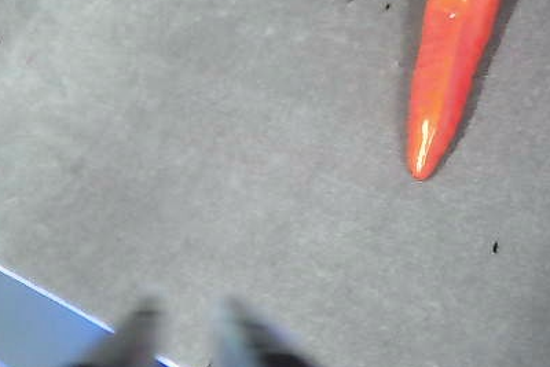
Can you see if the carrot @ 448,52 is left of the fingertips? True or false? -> False.
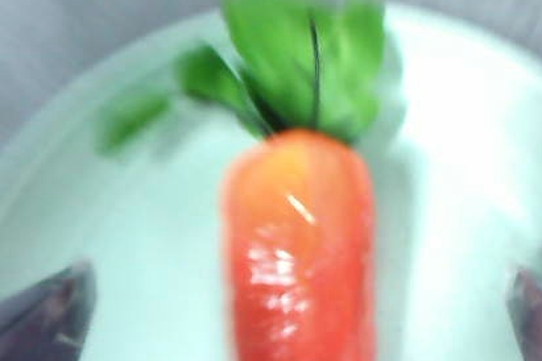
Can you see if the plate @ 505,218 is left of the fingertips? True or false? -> False.
